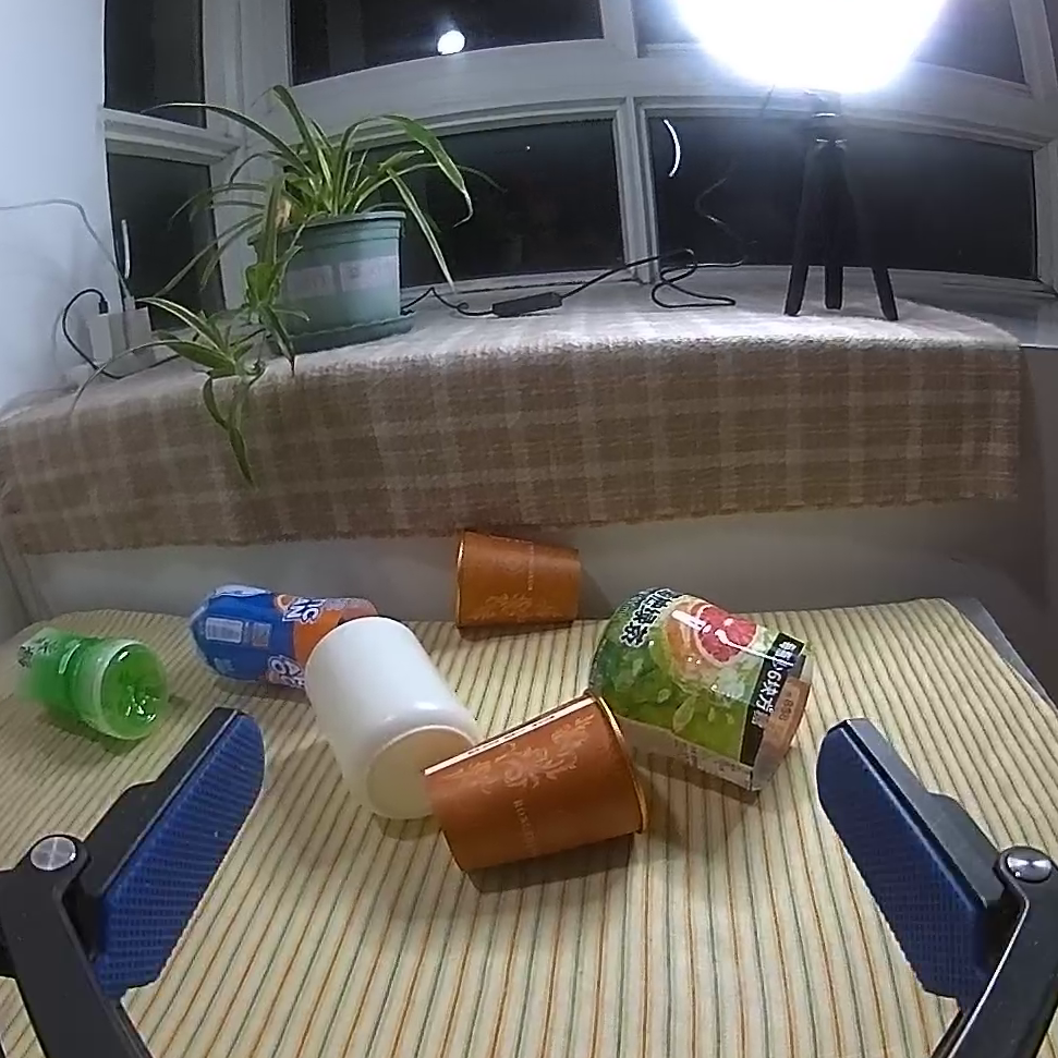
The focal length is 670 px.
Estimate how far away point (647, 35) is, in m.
0.95
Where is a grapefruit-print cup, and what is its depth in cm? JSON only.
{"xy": [694, 688], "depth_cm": 29.4}
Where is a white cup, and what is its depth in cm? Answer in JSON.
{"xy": [391, 712], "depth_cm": 29.2}
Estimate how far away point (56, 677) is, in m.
0.35
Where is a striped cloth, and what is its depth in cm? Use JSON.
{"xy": [531, 1014], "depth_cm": 20.6}
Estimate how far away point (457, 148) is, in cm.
109.0
